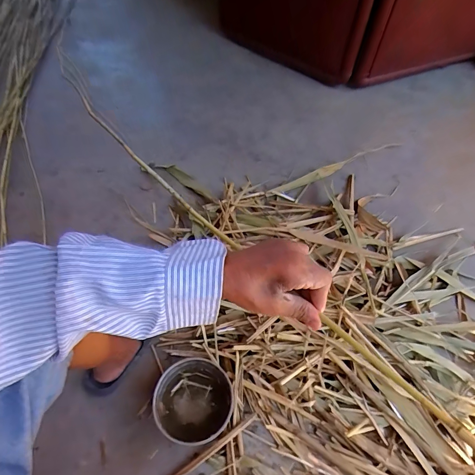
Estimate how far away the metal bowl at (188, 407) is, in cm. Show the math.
Endpoints: (192, 357), (192, 446)
Real size ~ 19.0 cm
Size in the image = 446 - 357 = 89 px
Focal length ~ 340 px
Depth = focal length * real size / size in the image = 340 * 19.0 / 89 = 72.6 cm
